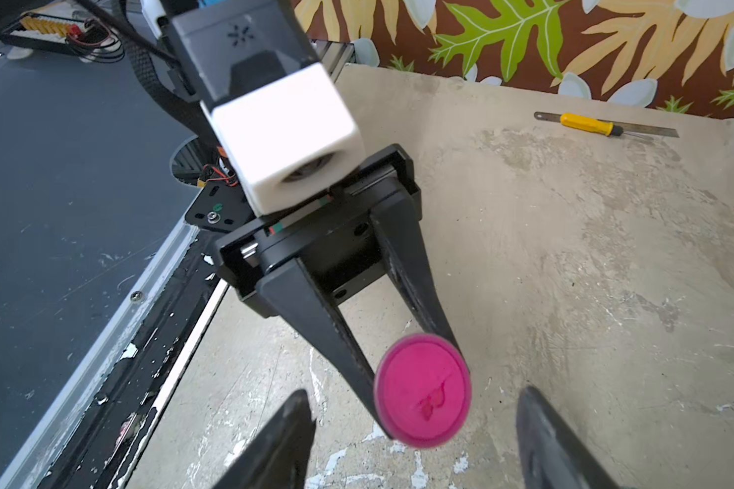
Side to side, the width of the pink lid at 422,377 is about 3.2 cm.
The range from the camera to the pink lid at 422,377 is 11.3 cm.
